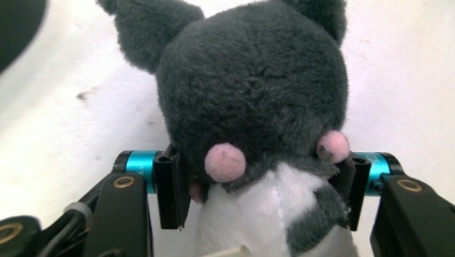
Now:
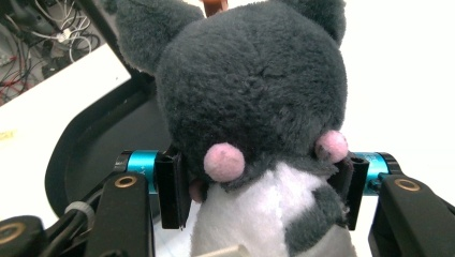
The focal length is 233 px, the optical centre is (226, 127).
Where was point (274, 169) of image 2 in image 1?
moved
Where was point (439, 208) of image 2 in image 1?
on the gripper
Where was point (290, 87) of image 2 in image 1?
moved
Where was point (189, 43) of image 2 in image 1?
moved
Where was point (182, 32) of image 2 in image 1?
moved
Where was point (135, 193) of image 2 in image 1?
on the gripper
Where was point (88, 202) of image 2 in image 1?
on the gripper
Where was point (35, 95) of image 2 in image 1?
out of view
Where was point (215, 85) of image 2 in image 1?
moved
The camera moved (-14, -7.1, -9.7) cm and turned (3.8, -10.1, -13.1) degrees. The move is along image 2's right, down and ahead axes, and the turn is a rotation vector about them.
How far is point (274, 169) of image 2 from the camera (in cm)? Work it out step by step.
Same point in image 1: it moved, so can't triangulate
Estimated depth ≈ 6.8 cm
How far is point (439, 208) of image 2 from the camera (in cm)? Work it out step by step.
Same point in image 1: it moves with the camera, so can't triangulate
Estimated depth ≈ 5.8 cm
